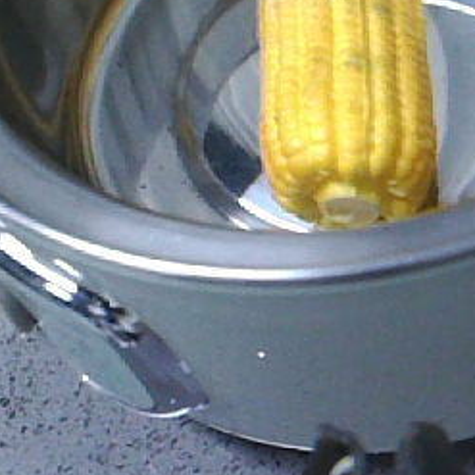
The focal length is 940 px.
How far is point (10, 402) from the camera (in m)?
0.325
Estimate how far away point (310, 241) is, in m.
0.194
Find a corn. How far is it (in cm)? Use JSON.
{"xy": [350, 143], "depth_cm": 24.4}
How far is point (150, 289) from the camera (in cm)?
20.2
